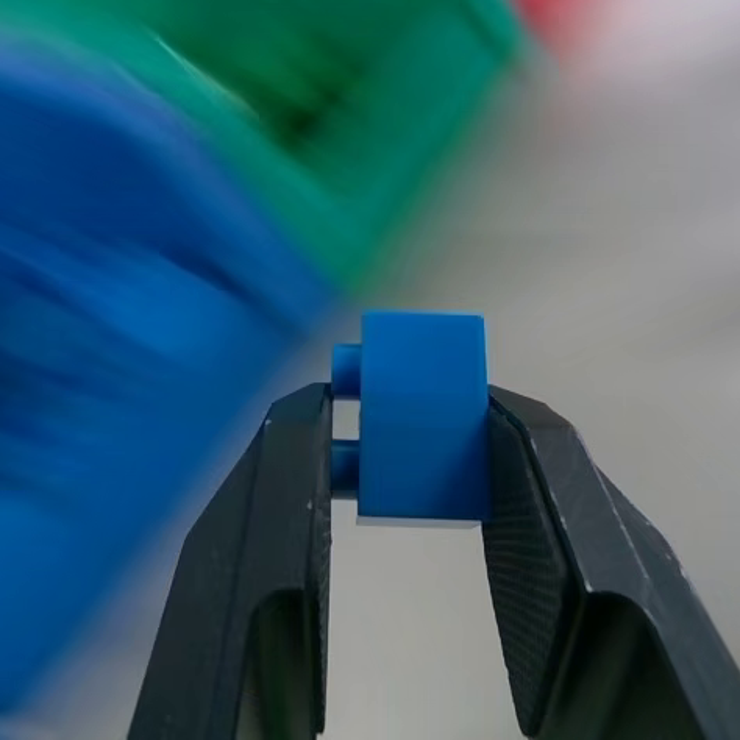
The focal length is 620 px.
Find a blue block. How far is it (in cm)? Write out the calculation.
Position in the image: (423, 361)
Edges: (409, 313), (412, 516)
Size in pixels = √((412 - 409)² + (516 - 313)²) = 203 px
Real size ≈ 2.9 cm
Distance from the camera = focal length × real size / size in pixels = 620 × 2.9 / 203 = 8.9 cm
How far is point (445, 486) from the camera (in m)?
0.082
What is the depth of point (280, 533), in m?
0.063
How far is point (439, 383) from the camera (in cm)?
8.6
